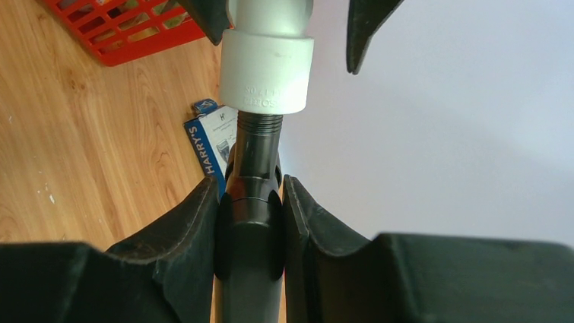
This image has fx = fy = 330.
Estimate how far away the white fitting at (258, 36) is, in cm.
12.2
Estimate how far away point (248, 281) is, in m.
0.120
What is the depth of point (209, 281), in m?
0.109
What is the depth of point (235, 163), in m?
0.133
